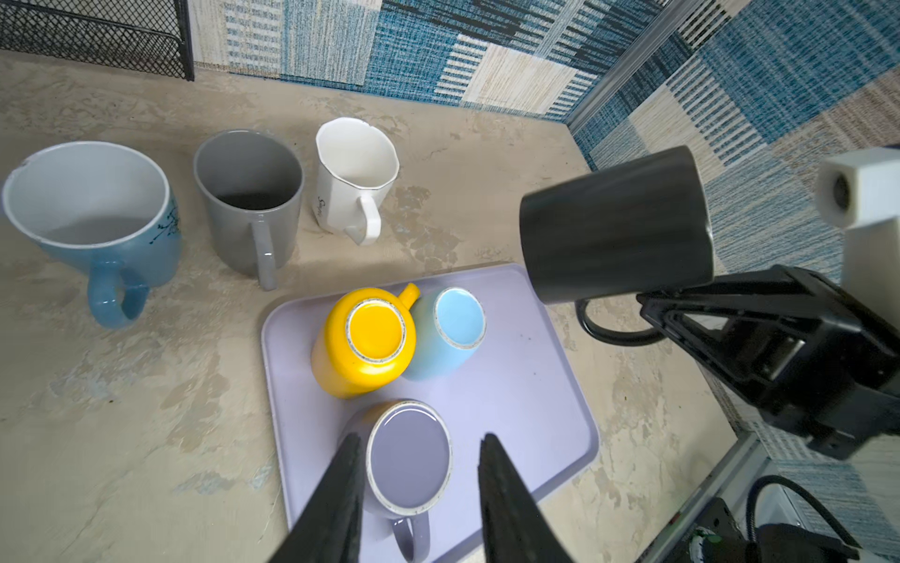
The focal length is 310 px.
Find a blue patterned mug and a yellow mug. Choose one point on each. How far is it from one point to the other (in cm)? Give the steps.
Blue patterned mug: pixel (89, 200), depth ≈ 25.2 cm
Yellow mug: pixel (363, 348), depth ≈ 25.2 cm
Offset across the image ≈ 24.7 cm
Depth offset = 25.2 − 25.2 = 0.0 cm
Straight-line distance = √(offset across the image² + depth offset²) = √(24.7² + 0.0²) = 24.7 cm
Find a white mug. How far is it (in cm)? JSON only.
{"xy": [357, 155], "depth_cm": 36.0}
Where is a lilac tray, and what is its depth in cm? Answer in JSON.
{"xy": [511, 393], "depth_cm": 40.5}
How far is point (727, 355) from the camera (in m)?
0.202
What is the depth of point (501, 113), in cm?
68.1
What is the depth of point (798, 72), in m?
0.501
